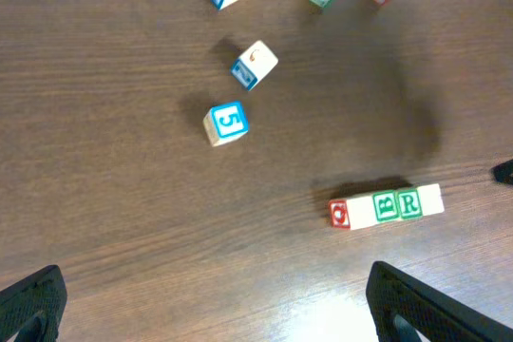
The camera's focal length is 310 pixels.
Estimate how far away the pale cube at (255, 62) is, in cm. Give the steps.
Physical span ≈ 4.3 cm
Endpoints: (238, 80), (269, 48)
Span in the image = √((269 - 238)² + (80 - 48)²) = 45 px
Distance = focal length · physical span / span in the image = 310 · 4.3 / 45 = 29.6 cm
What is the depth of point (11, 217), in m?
0.254
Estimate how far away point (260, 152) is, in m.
0.321
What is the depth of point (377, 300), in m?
0.089
